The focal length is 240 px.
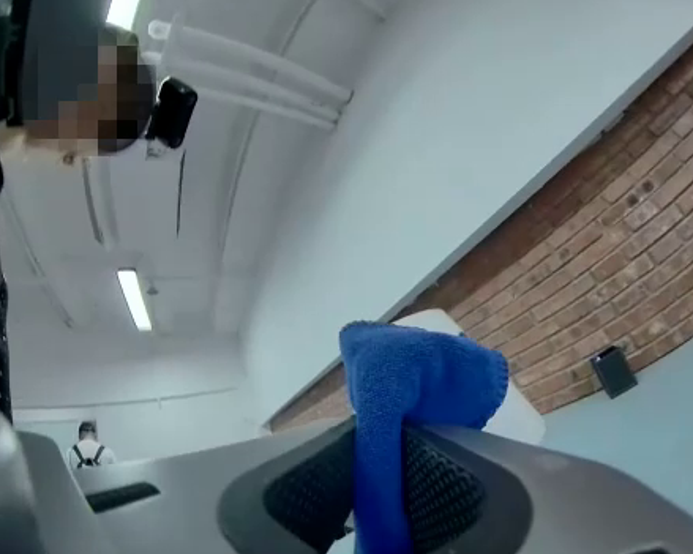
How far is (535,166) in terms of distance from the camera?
1.929 feet

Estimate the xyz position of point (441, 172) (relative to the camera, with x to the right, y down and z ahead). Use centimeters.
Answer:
(37.3, -43.3, 89.4)

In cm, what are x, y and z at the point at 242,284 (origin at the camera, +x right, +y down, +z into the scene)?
(-153.3, 9.6, 343.0)

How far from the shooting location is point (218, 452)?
64 mm

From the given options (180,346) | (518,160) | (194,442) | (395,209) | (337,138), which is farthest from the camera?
(180,346)

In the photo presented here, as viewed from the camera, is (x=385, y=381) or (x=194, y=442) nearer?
(x=385, y=381)

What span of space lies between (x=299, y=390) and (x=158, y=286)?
2.470 metres

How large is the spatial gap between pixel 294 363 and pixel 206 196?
187.1cm

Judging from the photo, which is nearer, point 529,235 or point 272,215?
point 529,235

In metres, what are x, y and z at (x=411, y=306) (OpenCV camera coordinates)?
(0.323, 0.148, 1.156)

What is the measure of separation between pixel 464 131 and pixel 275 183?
1927 millimetres

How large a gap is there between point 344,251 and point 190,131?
1750 millimetres

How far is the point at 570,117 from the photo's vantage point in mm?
481

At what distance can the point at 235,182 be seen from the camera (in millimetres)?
2157

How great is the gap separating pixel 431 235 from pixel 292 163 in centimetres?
177.0

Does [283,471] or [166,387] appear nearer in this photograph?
[283,471]

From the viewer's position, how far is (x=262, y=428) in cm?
348.2

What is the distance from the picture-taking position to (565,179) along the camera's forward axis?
23.56 inches

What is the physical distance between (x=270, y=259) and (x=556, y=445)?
270.8 cm

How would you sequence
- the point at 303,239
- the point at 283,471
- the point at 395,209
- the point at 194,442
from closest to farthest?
the point at 283,471, the point at 395,209, the point at 303,239, the point at 194,442

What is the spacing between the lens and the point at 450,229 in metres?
0.848

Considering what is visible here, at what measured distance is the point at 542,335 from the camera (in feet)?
2.109

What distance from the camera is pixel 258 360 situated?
123.96 inches
